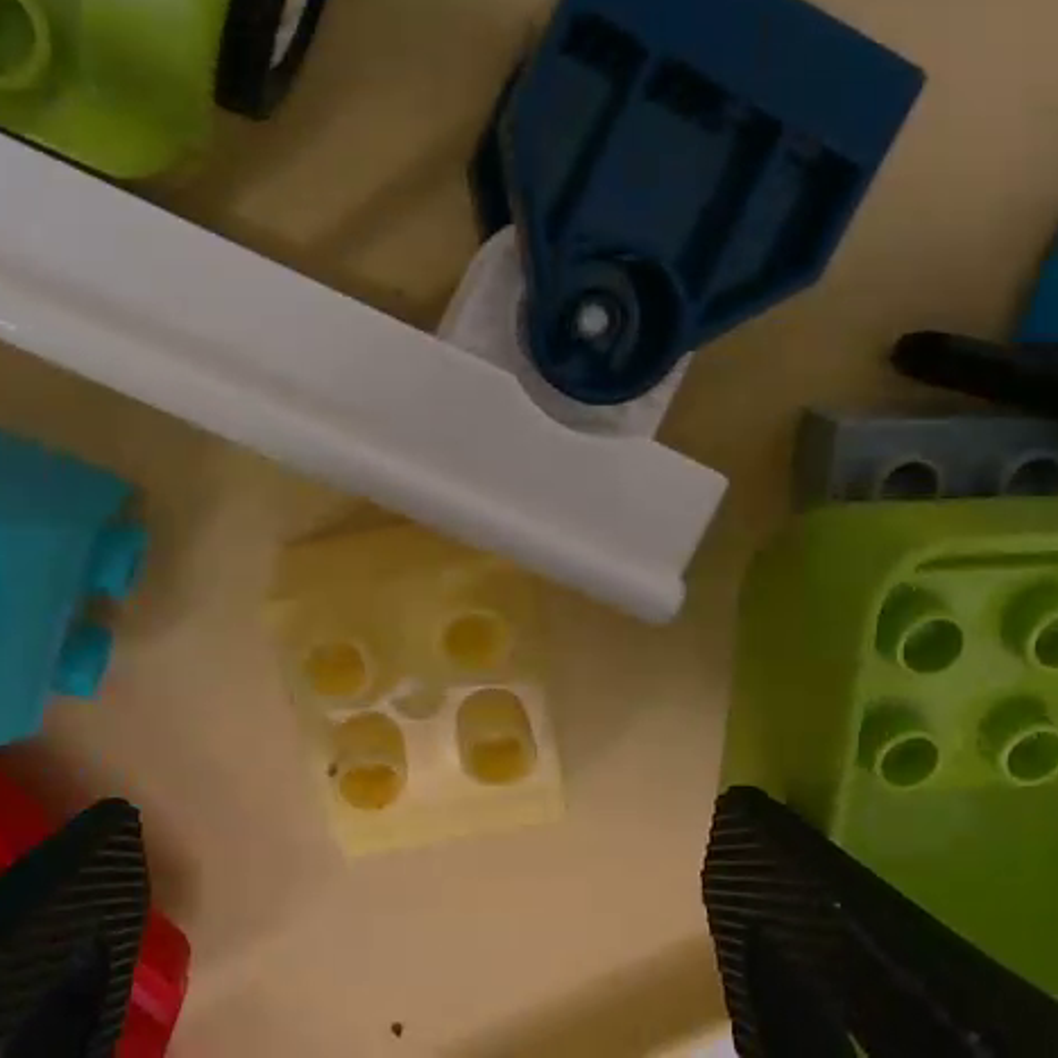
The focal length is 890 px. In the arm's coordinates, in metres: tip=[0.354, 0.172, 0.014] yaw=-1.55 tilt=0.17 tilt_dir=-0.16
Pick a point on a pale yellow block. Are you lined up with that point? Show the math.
Pale yellow block: pixel (417, 683)
Going straight down, the gripper lands at: (423, 729)
Error right in the image ≈ -0.001 m
Error up in the image ≈ 0.006 m
Image right, in the arm's axes = (cos(yaw), sin(yaw)) = (cos(-1.55), sin(-1.55)) = (0.021, -1.000)
Image up, in the arm's axes = (-sin(yaw), cos(yaw)) = (1.000, 0.021)
Move = error right × image right + error up × image up = -0.001 × (0.021, -1.000) + 0.006 × (1.000, 0.021) = (0.006, 0.001) m
Target = tip + move = (0.354, 0.172) + (0.006, 0.001) = (0.360, 0.173) m
Distance to move = √(0.006² + 0.001²) = 0.006 m
Lined up (within 0.02 m)? 0.006 < 0.02, so yes
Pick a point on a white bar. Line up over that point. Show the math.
White bar: pixel (200, 379)
Going straight down, the gripper lands at: (423, 729)
Error right in the image ≈ -0.020 m
Error up in the image ≈ 0.050 m
Image right, in the arm's axes = (cos(yaw), sin(yaw)) = (cos(-1.55), sin(-1.55)) = (0.021, -1.000)
Image up, in the arm's axes = (-sin(yaw), cos(yaw)) = (1.000, 0.021)
Move = error right × image right + error up × image up = -0.020 × (0.021, -1.000) + 0.050 × (1.000, 0.021) = (0.050, 0.021) m
Target = tip + move = (0.354, 0.172) + (0.050, 0.021) = (0.404, 0.193) m
Distance to move = √(0.050² + 0.021²) = 0.054 m
Lined up already (within 0.02 m)? 0.054 ≥ 0.02, so no
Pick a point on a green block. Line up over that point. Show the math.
Green block: pixel (975, 717)
Going straight down, the gripper lands at: (423, 729)
Error right in the image ≈ 0.055 m
Error up in the image ≈ 0.015 m
Image right, in the arm's axes = (cos(yaw), sin(yaw)) = (cos(-1.55), sin(-1.55)) = (0.021, -1.000)
Image up, in the arm's axes = (-sin(yaw), cos(yaw)) = (1.000, 0.021)
Move = error right × image right + error up × image up = 0.055 × (0.021, -1.000) + 0.015 × (1.000, 0.021) = (0.016, -0.055) m
Target = tip + move = (0.354, 0.172) + (0.016, -0.055) = (0.370, 0.117) m
Distance to move = √(0.016² + (-0.055)²) = 0.057 m
Lined up already (within 0.02 m)? 0.057 ≥ 0.02, so no
